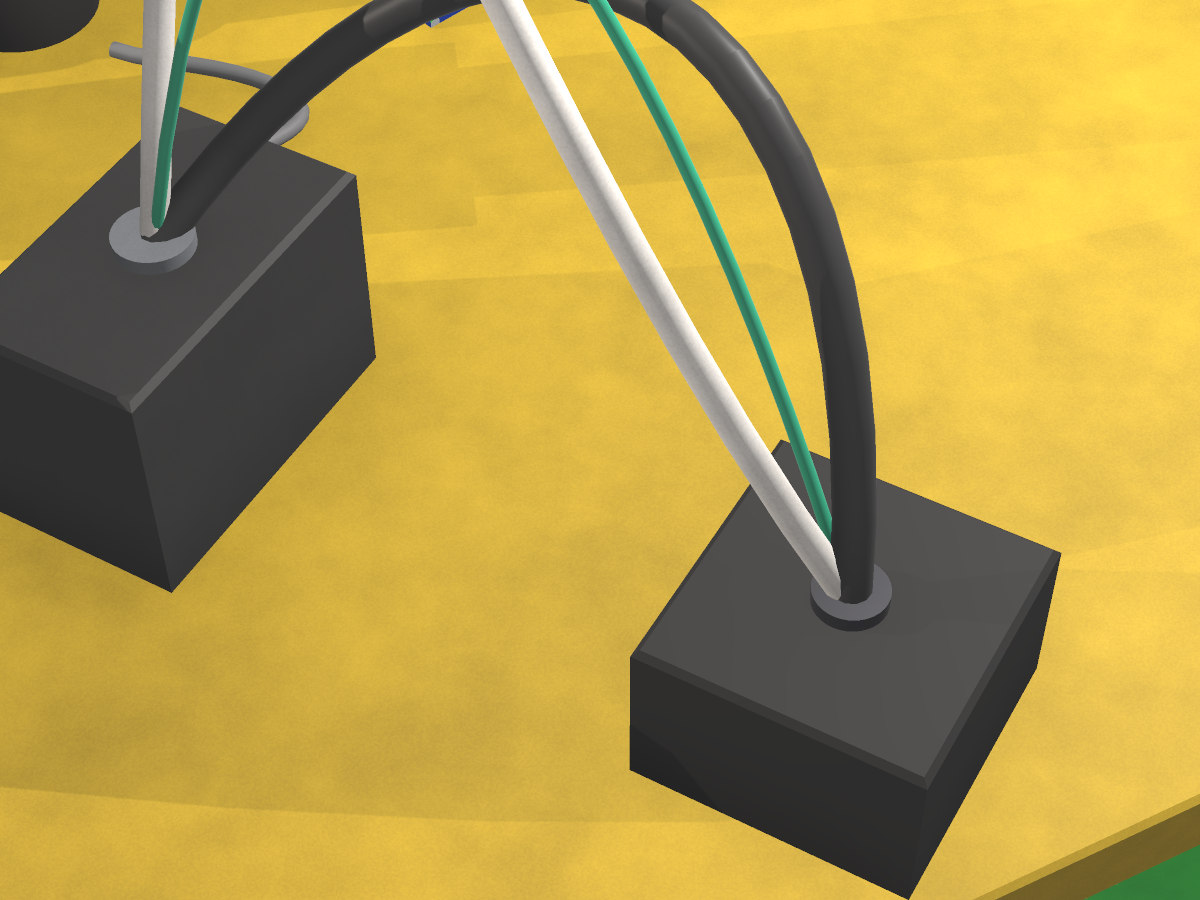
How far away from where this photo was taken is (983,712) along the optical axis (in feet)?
2.218

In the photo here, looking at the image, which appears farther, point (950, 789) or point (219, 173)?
point (219, 173)

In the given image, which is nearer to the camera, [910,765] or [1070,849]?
[910,765]

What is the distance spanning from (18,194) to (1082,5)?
418 millimetres

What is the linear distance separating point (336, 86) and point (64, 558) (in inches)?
9.57

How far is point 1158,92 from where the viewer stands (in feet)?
3.015

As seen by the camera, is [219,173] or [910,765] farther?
[219,173]

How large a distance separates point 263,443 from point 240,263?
6.8 centimetres

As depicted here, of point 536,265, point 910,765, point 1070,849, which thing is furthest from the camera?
point 536,265

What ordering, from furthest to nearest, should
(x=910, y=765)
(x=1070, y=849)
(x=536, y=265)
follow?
1. (x=536, y=265)
2. (x=1070, y=849)
3. (x=910, y=765)

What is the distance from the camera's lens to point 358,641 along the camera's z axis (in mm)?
747

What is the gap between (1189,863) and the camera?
1.413 metres

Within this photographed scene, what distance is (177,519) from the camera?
74.3cm

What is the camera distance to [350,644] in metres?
0.746

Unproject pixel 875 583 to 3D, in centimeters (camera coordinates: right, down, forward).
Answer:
(7.7, 3.8, 67.8)

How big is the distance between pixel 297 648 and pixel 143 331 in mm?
109

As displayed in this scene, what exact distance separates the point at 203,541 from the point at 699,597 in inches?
6.87

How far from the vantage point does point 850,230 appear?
86.9 cm

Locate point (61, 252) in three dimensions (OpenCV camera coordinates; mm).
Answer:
(-165, -60, 738)

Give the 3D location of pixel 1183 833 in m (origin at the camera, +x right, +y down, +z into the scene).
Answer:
(0.173, 0.114, 0.717)

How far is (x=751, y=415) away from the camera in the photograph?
0.809m

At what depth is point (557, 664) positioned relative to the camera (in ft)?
2.429

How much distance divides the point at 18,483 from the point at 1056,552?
0.322 m
